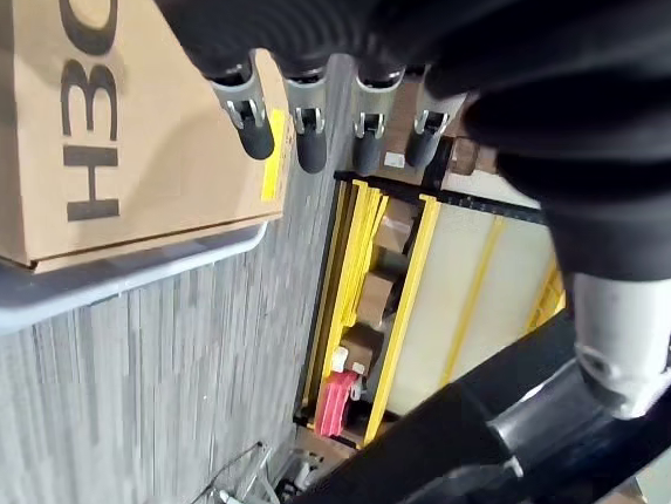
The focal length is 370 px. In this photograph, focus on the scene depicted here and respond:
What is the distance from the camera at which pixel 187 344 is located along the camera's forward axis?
124.4 centimetres

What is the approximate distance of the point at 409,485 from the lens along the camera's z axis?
166 millimetres

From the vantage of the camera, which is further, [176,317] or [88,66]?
[176,317]

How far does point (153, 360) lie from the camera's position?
3.654 feet

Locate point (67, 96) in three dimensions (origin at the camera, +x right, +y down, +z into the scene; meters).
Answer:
(-0.158, -0.091, 0.223)

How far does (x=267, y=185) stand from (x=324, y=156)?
0.283 meters

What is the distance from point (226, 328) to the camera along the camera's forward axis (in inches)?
56.76

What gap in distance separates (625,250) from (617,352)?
0.030m

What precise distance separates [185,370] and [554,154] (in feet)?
4.624

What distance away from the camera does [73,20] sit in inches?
8.44

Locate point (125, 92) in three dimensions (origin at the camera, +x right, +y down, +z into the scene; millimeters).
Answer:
(-135, -103, 245)

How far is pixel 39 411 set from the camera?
32.09 inches

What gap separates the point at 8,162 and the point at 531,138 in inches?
10.80

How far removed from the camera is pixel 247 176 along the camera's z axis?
399mm

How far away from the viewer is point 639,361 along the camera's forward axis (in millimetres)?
79

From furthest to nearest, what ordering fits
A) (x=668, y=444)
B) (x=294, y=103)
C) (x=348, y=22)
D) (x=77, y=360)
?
(x=77, y=360)
(x=668, y=444)
(x=294, y=103)
(x=348, y=22)

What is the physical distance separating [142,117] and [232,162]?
111 mm

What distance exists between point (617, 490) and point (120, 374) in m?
1.119

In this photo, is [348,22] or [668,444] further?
[668,444]

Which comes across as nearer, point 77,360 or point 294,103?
point 294,103

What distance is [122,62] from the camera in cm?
23.9

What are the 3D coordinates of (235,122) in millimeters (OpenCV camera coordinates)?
(-37, -48, 141)

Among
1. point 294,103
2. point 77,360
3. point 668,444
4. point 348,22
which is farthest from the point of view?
point 77,360
